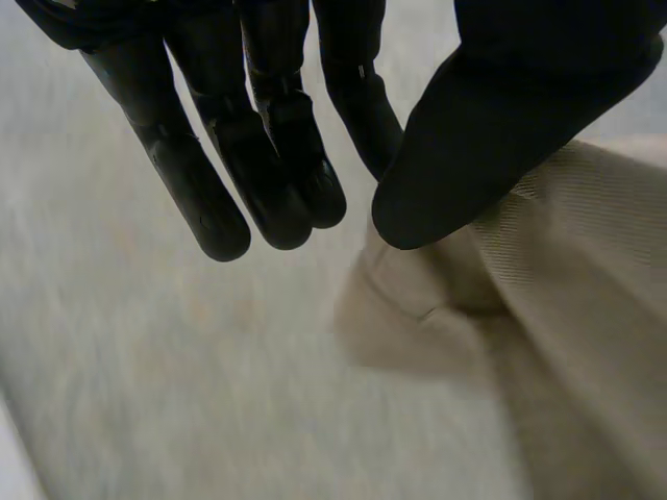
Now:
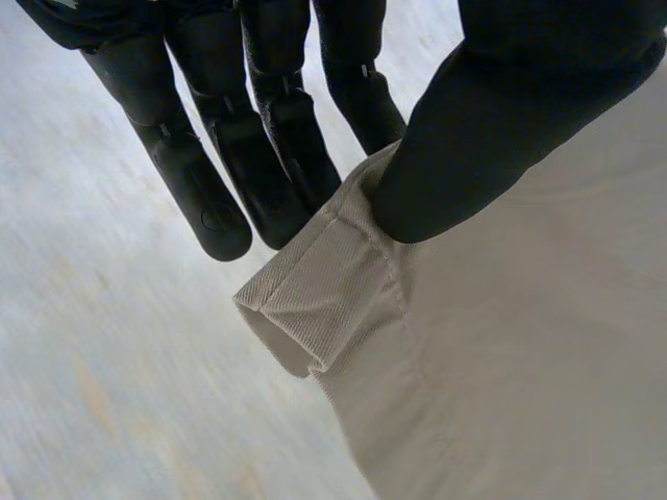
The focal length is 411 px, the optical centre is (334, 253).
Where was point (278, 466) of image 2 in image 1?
[275, 311]
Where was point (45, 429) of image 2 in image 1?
[82, 263]
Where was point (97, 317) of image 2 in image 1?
[122, 173]
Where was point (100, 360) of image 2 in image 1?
[125, 211]
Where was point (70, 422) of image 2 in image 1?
[102, 259]
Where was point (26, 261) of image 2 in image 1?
[57, 118]
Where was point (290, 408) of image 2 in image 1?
[288, 267]
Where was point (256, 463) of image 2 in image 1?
[256, 307]
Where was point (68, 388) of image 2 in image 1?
[99, 231]
